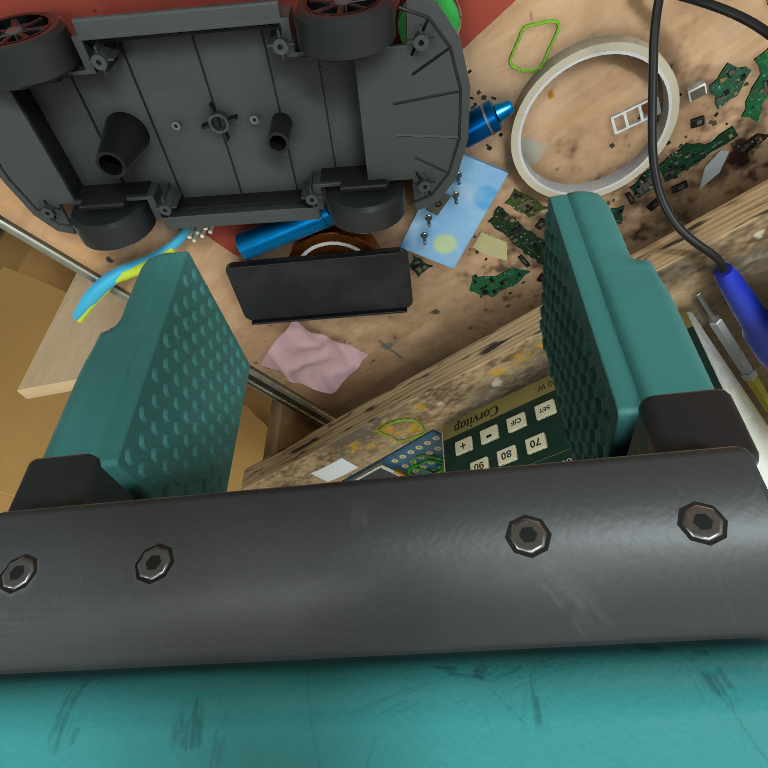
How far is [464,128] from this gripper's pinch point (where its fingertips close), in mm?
170

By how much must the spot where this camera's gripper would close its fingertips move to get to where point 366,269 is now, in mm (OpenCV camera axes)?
(-9, -46, 206)

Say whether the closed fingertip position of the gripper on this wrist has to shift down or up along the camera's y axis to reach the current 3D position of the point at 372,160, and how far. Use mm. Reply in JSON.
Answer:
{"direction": "up", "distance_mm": 87}

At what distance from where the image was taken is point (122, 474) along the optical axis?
3.54 inches

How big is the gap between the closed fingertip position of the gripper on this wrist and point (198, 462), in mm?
53

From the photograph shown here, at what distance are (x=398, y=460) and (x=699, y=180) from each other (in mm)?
237

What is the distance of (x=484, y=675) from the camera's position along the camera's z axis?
5.5 cm

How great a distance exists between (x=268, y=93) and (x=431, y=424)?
0.197 m

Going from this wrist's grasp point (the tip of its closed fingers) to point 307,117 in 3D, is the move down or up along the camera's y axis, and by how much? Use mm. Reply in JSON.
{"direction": "up", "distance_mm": 106}

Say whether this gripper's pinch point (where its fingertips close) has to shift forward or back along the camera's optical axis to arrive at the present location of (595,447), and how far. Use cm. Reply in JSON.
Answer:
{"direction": "back", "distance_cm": 3.9}

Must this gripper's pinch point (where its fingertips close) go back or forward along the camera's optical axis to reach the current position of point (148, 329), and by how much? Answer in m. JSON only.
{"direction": "back", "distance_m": 0.024}

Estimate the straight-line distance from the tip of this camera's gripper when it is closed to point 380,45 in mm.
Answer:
145

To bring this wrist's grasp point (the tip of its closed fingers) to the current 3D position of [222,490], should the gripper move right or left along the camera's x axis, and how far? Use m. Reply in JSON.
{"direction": "left", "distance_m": 0.033}

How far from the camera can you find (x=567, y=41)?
255mm

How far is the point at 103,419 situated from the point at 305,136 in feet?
0.745

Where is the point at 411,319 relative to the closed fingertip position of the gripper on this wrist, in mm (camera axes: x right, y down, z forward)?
(20, -23, 261)

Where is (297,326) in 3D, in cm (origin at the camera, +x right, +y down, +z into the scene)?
(-5.9, -4.0, 39.4)

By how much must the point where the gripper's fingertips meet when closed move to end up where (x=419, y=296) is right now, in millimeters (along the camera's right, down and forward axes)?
(25, -36, 245)

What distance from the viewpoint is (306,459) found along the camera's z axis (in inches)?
14.96

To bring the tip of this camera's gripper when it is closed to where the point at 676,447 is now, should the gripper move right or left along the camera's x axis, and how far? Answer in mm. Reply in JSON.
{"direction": "right", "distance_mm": 38}
